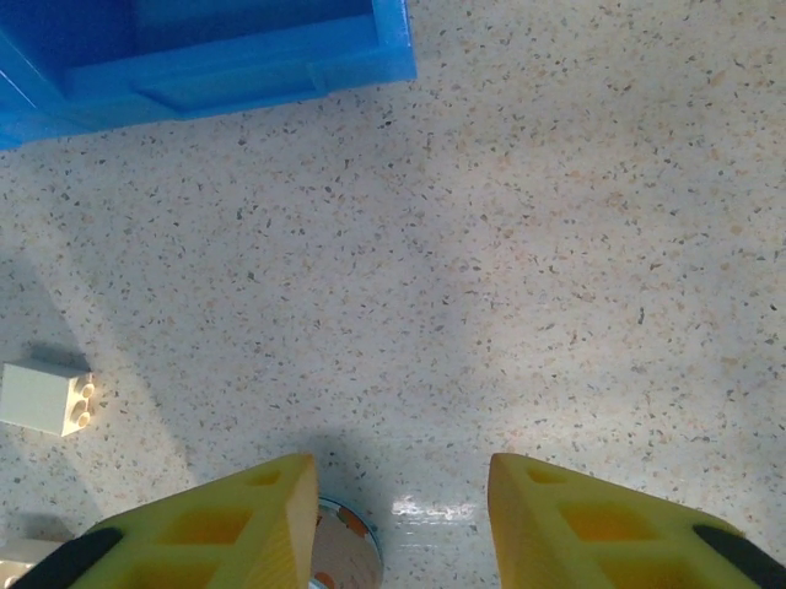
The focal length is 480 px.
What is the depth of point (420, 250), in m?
0.236
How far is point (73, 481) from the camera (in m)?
0.264
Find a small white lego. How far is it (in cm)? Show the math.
Location: (44, 395)
Edges: (38, 429), (53, 365)
Span in the image = sqrt((53 - 38)**2 + (429 - 365)**2) = 66 px
True span ~ 3.4 cm
Distance from the camera = focal length * true span / span in the image = 480 * 3.4 / 66 = 24.7 cm
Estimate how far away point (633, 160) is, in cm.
22.2
